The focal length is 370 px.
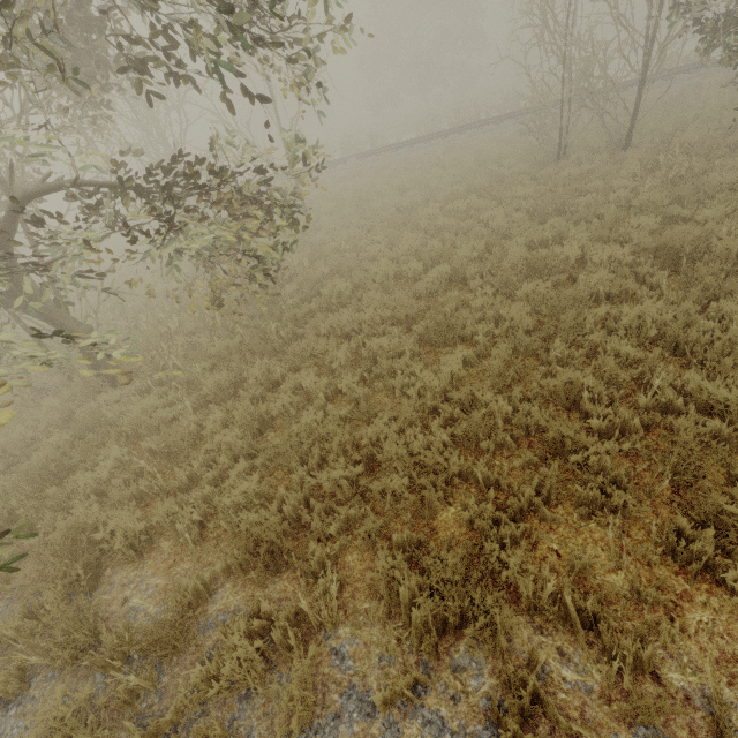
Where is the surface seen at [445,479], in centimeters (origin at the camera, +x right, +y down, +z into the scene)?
(88, 127, 425)

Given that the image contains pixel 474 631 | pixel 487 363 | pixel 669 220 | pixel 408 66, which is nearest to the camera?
pixel 474 631

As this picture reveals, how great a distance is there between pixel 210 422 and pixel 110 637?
2.91 meters

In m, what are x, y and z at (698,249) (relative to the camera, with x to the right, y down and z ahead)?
(5.69, -2.06, 6.38)

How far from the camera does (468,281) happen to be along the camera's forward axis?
25.4ft

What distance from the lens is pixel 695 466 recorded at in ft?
12.0

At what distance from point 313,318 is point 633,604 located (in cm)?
671

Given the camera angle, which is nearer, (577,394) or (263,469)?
(577,394)

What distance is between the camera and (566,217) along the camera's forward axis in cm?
921

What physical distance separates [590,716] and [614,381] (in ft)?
11.4

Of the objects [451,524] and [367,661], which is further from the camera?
[451,524]

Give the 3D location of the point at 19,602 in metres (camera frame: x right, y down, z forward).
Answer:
(-3.78, 2.52, 3.98)

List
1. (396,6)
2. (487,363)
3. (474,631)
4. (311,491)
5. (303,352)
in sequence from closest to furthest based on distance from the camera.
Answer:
(474,631)
(311,491)
(487,363)
(303,352)
(396,6)

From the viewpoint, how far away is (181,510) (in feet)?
15.2

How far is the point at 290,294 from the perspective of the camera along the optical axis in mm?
9094

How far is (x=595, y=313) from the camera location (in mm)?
5695

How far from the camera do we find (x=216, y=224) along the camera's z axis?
5703 mm

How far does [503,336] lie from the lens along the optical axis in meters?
5.87

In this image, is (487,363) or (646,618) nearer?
(646,618)

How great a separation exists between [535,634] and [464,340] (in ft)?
14.4

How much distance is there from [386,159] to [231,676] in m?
23.1
